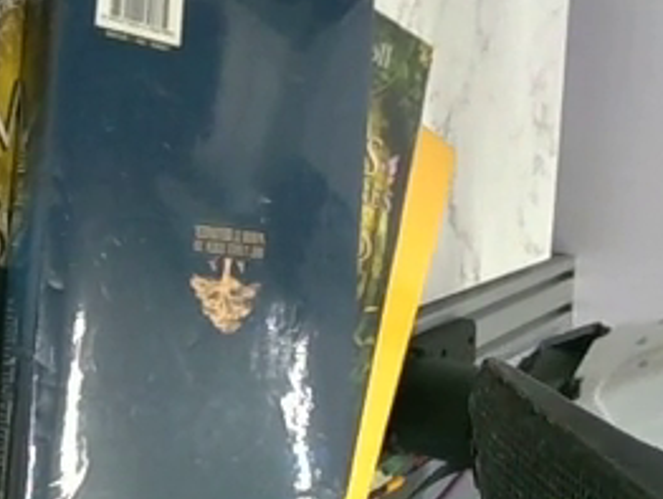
- Depth to point column 454, row 426, please.
- It's about 589 mm away.
- Depth to point column 218, row 282, please.
- It's about 360 mm away.
- Depth to point column 649, row 482, please.
- It's about 102 mm away.
- Depth to point column 64, row 135, please.
- It's about 313 mm away.
